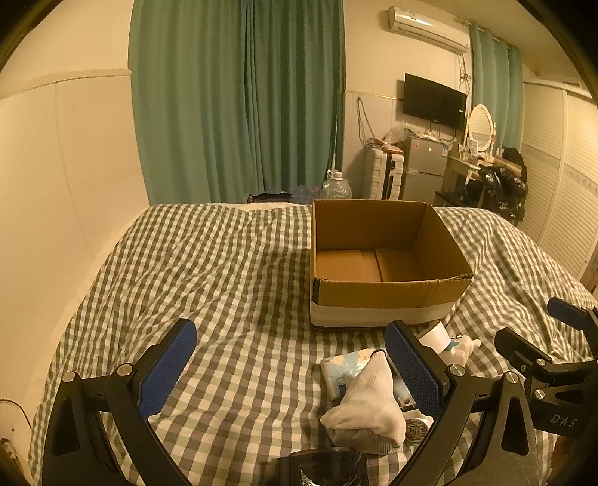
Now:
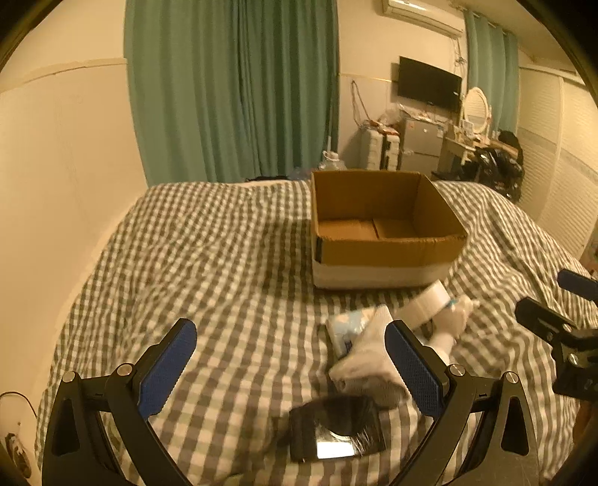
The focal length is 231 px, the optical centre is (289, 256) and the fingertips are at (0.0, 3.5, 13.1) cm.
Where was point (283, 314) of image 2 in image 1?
[277, 354]
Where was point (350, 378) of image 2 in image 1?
[341, 428]
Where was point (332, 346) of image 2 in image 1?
[326, 388]
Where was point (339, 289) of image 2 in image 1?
[336, 327]
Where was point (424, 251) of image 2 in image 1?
[425, 291]
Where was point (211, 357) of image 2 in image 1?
[201, 399]
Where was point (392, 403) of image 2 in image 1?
[381, 452]
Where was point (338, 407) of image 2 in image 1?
[324, 465]
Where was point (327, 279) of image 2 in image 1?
[324, 319]
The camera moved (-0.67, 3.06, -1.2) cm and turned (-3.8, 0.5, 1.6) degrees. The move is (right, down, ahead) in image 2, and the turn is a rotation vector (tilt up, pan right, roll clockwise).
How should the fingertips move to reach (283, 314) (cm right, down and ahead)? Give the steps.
Same point in image 1: (277, 354)
Lens distortion: too large to triangulate
Estimated depth ≈ 29.5 cm
Right of the camera ≈ -0.8 cm
Down from the camera ≈ 7.6 cm
From the fingertips = (right, down, depth) − fingertips = (-0.8, 7.6, 29.5) − (0.0, 3.5, 13.1) = (-0.8, 4.1, 16.4) cm
Between the fingers? no
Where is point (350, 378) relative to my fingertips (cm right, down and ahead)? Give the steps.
Same point in image 1: (341, 428)
Lens distortion: too large to triangulate
Estimated depth ≈ 18.1 cm
Right of the camera ≈ 5.5 cm
Down from the camera ≈ 10.9 cm
From the fingertips = (right, down, depth) − fingertips = (5.5, 10.9, 18.1) − (0.0, 3.5, 13.1) = (5.5, 7.4, 5.0) cm
Between the fingers? no
